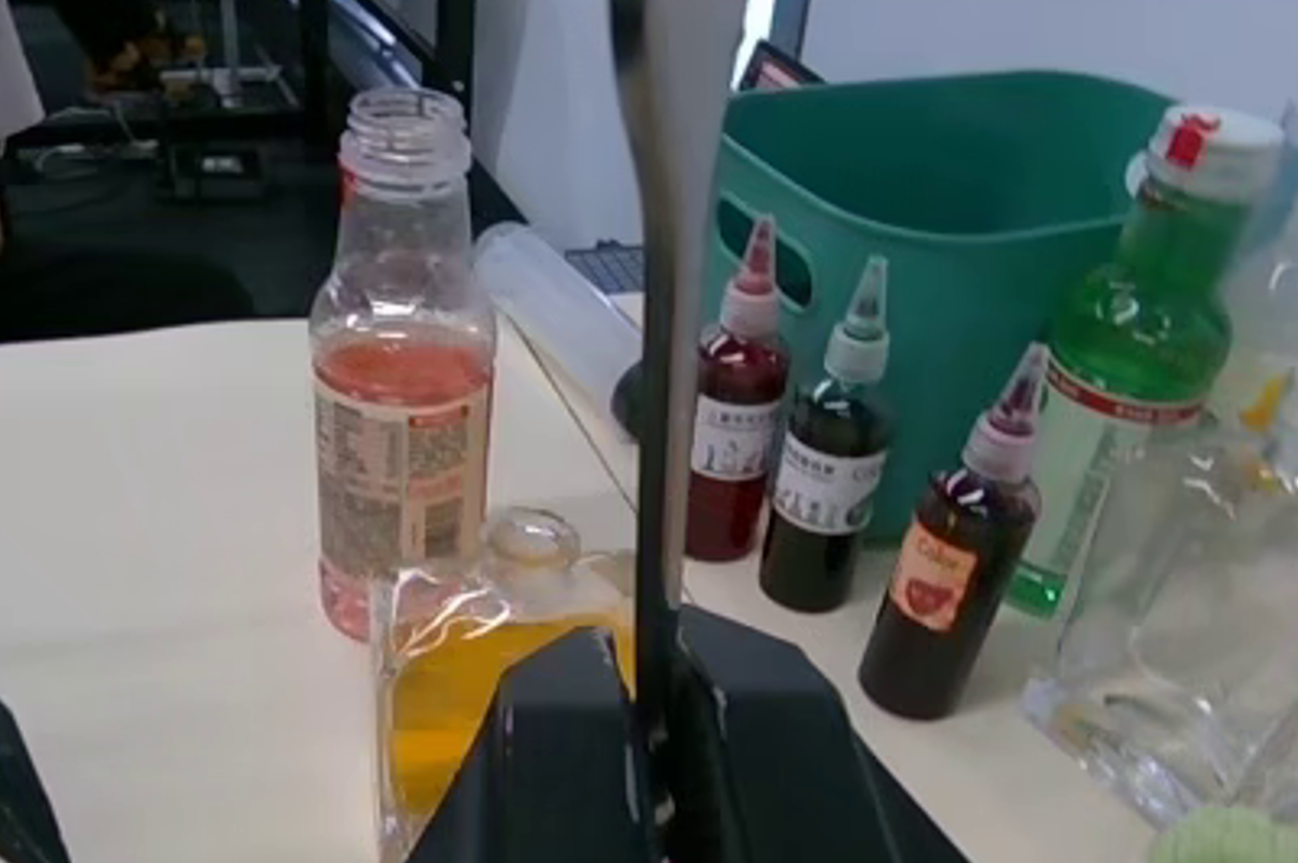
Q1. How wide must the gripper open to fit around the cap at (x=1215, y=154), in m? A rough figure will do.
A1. Approximately 0.03 metres.

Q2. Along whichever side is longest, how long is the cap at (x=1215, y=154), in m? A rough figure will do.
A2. Approximately 0.04 metres.

